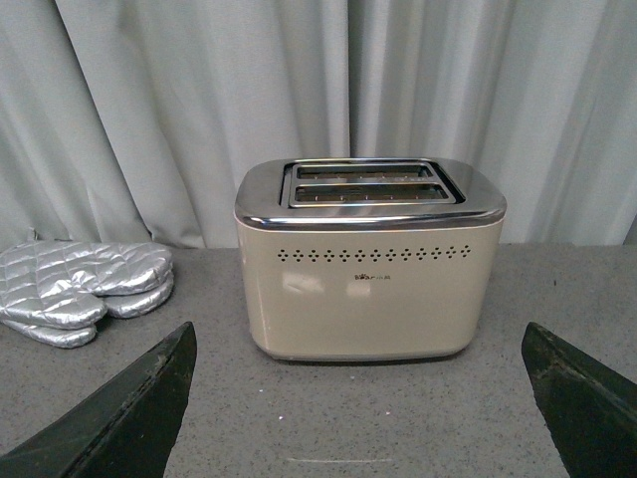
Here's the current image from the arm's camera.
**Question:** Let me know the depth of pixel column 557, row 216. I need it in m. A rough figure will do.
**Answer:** 0.64 m

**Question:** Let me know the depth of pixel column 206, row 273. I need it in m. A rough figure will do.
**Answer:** 0.58 m

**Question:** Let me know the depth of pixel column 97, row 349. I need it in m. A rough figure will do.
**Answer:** 0.45 m

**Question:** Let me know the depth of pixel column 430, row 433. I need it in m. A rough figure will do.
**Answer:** 0.36 m

